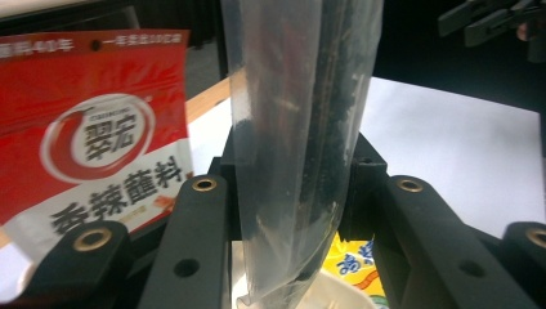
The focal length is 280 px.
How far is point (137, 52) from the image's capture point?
0.202 metres

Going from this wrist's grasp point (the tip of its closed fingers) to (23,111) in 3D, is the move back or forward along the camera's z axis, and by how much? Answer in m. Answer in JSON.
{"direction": "forward", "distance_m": 0.049}

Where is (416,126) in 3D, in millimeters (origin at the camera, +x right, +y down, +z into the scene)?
(240, -47, 465)

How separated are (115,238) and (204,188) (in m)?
0.024

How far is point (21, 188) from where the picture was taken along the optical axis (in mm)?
166

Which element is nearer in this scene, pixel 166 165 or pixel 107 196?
pixel 107 196

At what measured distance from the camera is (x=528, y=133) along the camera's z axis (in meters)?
0.446

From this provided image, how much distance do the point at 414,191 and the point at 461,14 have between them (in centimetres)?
38.0

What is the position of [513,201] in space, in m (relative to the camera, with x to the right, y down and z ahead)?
(0.295, 0.057, 0.341)

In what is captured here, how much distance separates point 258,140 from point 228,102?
0.495m

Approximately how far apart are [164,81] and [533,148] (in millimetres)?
519

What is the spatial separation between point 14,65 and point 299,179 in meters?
0.168

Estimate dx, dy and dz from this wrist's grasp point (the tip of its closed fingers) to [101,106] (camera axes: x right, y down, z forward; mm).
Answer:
(-125, -29, 87)

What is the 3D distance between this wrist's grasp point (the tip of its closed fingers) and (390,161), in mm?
338

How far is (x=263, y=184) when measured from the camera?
75mm

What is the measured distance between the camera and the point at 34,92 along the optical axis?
0.158 m

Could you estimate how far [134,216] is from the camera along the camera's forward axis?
24.1 centimetres

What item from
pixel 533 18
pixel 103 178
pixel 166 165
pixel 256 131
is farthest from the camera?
pixel 533 18

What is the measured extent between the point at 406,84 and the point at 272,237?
60.2cm

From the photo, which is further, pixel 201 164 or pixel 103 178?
pixel 201 164

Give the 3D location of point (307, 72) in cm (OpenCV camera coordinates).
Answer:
(0.7, -1.8, 6.1)

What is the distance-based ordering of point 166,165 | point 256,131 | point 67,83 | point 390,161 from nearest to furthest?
point 256,131
point 67,83
point 166,165
point 390,161

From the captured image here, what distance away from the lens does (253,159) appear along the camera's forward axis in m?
0.074

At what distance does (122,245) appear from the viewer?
0.197ft

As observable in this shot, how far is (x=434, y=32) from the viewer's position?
0.554 metres

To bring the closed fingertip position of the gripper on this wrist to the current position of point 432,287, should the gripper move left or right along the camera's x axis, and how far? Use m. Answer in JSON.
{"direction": "right", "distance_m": 0.024}
